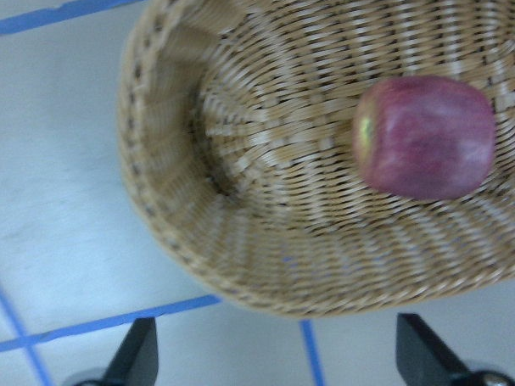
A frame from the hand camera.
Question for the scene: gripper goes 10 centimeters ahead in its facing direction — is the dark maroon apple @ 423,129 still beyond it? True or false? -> false
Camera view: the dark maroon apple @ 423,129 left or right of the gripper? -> right
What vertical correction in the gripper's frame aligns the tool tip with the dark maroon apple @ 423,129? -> up 8.2 centimeters
